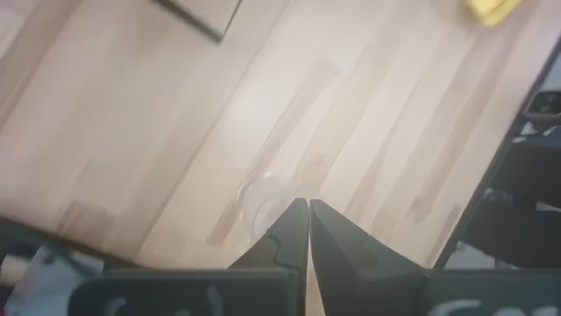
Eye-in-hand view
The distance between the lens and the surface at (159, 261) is 11.6 in.
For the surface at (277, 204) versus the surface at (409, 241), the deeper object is the surface at (409, 241).
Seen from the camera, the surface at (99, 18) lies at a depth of 9.6 in.
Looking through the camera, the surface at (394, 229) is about 15.7 in away.
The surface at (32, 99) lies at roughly 9.3 in from the camera.
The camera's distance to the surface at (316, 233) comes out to 3.5 in.
